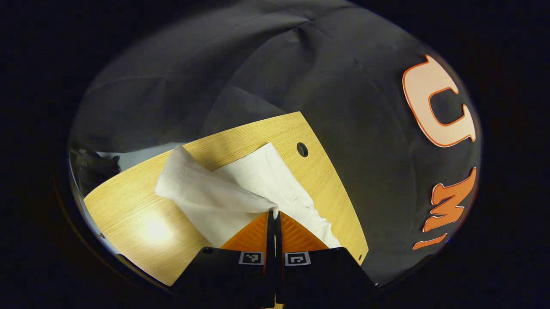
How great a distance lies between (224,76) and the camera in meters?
0.442

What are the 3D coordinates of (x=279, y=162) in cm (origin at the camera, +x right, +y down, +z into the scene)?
(1.3, 1.5, 38.8)

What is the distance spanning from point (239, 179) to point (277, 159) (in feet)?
0.442

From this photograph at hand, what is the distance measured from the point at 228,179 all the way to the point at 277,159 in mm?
158

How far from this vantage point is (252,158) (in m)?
0.341

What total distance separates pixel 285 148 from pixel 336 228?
427 mm

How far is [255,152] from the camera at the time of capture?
0.352 meters

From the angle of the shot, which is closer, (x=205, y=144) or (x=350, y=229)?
(x=205, y=144)

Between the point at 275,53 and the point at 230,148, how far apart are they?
48.0 centimetres

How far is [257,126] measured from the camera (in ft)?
1.346

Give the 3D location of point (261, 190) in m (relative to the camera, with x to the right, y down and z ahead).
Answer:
(-0.034, 0.091, 0.324)

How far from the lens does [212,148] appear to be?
0.291m

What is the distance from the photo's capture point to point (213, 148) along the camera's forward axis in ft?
0.963

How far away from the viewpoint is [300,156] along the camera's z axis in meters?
0.484

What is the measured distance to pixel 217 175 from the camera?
272mm

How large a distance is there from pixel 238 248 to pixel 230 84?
0.626m

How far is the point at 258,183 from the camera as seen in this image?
12.85 inches

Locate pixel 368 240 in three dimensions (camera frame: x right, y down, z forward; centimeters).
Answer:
(54.1, 54.6, 51.5)
